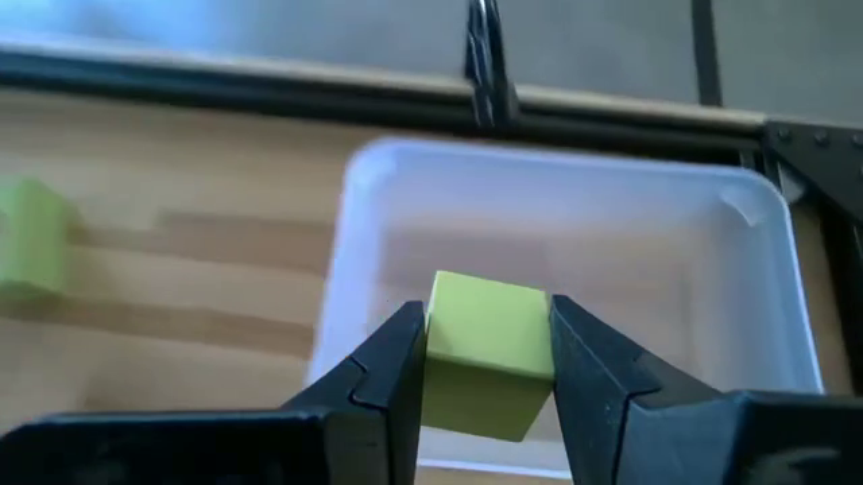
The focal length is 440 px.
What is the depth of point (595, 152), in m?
0.267
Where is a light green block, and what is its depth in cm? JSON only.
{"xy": [490, 368], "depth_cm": 8.9}
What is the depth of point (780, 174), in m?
0.239
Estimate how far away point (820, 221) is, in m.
0.243
